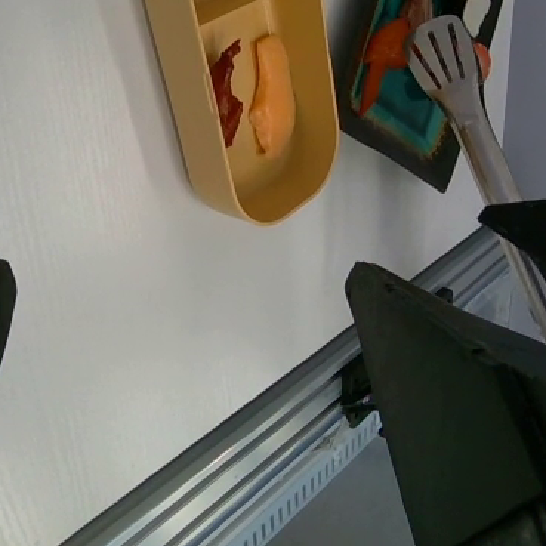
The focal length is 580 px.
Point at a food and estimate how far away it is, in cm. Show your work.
Location: (273, 102)
Edge pixels: (272, 36), (272, 157)
Size in the image = 157 − 36 = 121 px
True size ≈ 7.8 cm
Depth = focal length × true size ÷ size in the image = 580 × 7.8 ÷ 121 = 37.4 cm
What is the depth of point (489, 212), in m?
0.376
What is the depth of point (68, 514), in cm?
34.4
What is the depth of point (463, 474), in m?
0.089
